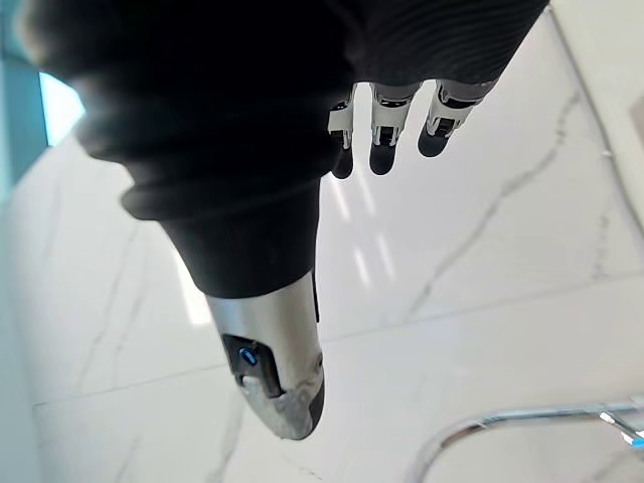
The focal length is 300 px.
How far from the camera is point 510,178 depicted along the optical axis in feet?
1.414

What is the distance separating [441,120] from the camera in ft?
0.488

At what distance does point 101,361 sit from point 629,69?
3.694ft

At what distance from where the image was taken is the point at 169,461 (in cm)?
67.9

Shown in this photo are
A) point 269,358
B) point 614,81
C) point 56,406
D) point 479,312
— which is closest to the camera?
point 269,358

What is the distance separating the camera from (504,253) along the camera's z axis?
1.430ft

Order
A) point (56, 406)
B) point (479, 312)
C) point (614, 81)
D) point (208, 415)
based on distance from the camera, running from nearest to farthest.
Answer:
1. point (614, 81)
2. point (479, 312)
3. point (208, 415)
4. point (56, 406)

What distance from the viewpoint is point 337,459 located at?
0.550 metres

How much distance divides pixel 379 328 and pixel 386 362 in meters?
0.058

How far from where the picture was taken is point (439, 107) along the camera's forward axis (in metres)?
0.136

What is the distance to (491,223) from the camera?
17.42 inches

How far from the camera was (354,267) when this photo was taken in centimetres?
53.4

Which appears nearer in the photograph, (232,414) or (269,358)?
(269,358)

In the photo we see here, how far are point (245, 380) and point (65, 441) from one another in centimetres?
121.4

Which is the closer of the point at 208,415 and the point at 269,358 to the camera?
the point at 269,358

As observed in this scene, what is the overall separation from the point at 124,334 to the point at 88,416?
300 mm

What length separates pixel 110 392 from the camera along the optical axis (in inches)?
30.54

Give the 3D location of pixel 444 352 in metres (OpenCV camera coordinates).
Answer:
(0.202, 0.154, 0.473)

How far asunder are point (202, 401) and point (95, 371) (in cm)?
39.4

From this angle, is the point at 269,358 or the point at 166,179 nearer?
the point at 166,179

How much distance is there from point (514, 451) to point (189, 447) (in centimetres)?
60.6

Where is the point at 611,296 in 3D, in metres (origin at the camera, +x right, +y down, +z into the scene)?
(0.380, 0.055, 0.384)

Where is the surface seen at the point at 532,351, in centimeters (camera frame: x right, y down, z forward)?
(30.5, 13.7, 42.3)
